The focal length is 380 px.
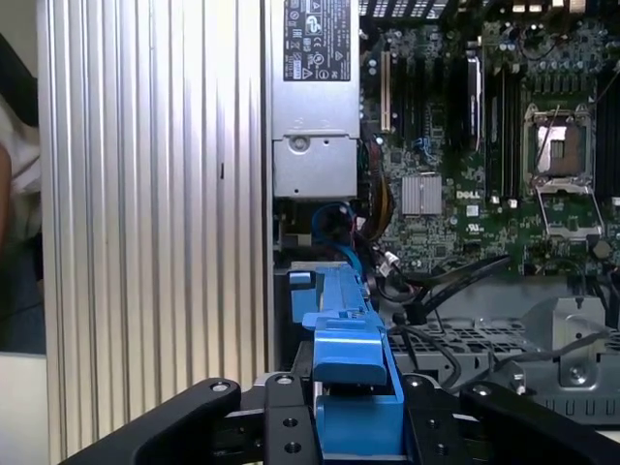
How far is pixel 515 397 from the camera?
10.6 cm

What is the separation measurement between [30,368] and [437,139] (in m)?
0.666

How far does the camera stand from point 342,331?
120mm

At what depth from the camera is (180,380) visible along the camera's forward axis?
46.2 cm

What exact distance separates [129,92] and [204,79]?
0.298ft

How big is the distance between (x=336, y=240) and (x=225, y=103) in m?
0.224

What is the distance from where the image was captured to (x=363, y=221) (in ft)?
1.282

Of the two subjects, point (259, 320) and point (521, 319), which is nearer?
point (521, 319)

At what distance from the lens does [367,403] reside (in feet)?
0.343

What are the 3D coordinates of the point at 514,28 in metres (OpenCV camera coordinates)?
(0.221, -0.226, 0.411)

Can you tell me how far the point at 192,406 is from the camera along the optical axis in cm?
9.9

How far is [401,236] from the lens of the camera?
1.407 feet

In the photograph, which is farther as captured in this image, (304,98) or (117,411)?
(117,411)

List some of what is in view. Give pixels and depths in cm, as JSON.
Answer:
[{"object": "motherboard", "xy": [484, 194], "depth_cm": 42.8}, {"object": "disk", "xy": [348, 321], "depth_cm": 13.0}]

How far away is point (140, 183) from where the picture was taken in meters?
0.455

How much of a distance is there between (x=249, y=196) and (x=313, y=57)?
208 millimetres

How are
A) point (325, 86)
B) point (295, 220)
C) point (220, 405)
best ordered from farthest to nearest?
point (295, 220)
point (325, 86)
point (220, 405)

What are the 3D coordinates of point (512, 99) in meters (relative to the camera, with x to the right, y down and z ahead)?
(0.222, -0.151, 0.417)
